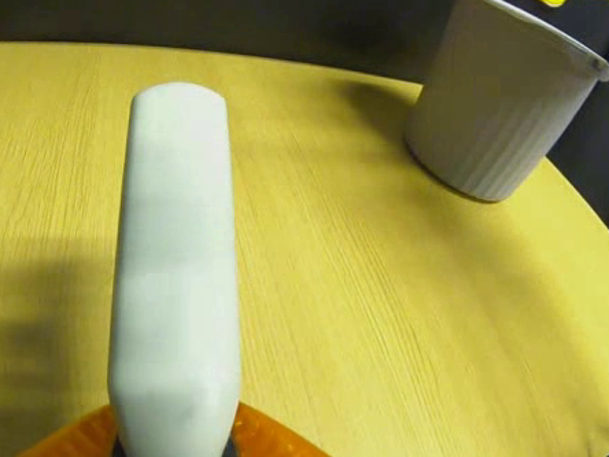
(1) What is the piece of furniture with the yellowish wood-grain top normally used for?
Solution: Putting things on
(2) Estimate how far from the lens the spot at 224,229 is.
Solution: 12.6 centimeters
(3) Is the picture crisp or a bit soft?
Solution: A bit soft and blurry
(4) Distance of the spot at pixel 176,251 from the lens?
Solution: 11.6 centimeters
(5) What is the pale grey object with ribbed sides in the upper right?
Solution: It is an open container that looks like a small bin or a cup.
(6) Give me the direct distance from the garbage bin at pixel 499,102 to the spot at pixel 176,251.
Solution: 45.7 centimeters
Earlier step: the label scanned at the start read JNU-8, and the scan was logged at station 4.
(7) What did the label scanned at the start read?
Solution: The label read JNU-8.
